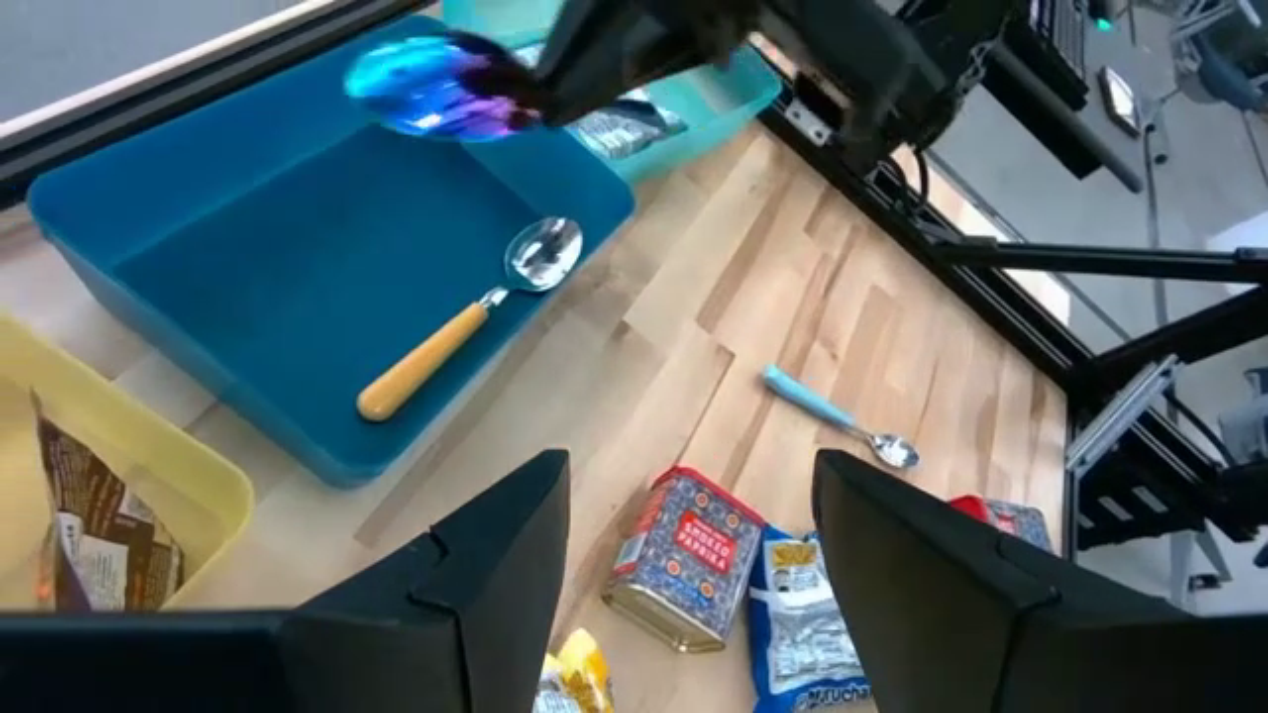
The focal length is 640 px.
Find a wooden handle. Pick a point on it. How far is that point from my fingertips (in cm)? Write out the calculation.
Where the fingertips would meet: pixel (699, 475), depth: about 11.0 cm
Wooden handle: pixel (460, 323), depth: about 38.3 cm
Forward = object depth - fingertip depth = 38.3 - 11.0 = 27.3 cm
Right of the fingertips: about -11.7 cm
Down from the fingertips: about -4.2 cm
Distance = sqrt(forward^2 + right^2 + down^2) = sqrt(27.3^2 + (-11.7)^2 + (-4.2)^2) = 30.0 cm
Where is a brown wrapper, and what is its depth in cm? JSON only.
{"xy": [72, 509], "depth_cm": 19.9}
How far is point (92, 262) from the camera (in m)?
0.26
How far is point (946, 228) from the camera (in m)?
0.68
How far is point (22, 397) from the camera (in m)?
0.28
